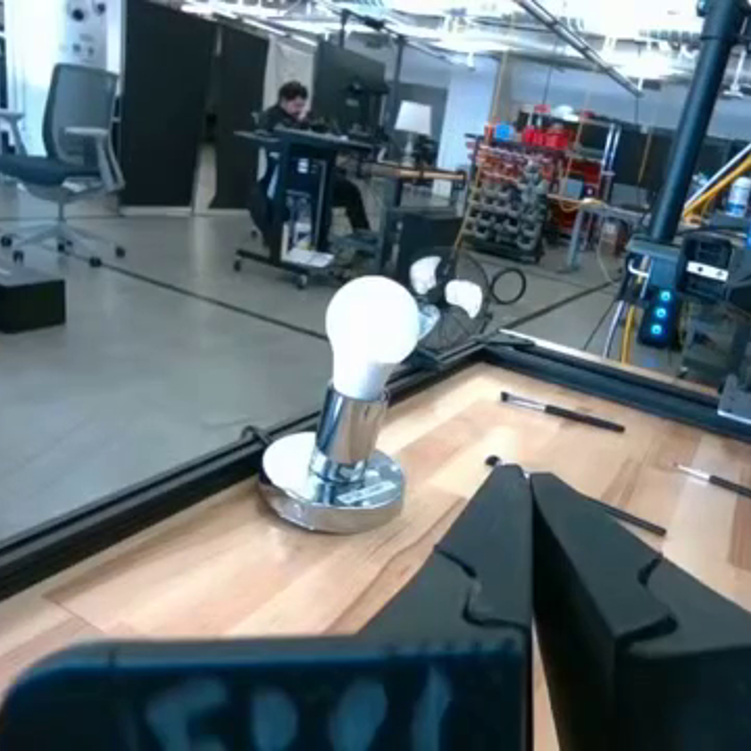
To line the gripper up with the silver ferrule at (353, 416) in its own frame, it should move 8 centimeters left and 9 centimeters down.
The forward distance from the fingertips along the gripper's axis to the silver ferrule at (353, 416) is 26 centimeters.
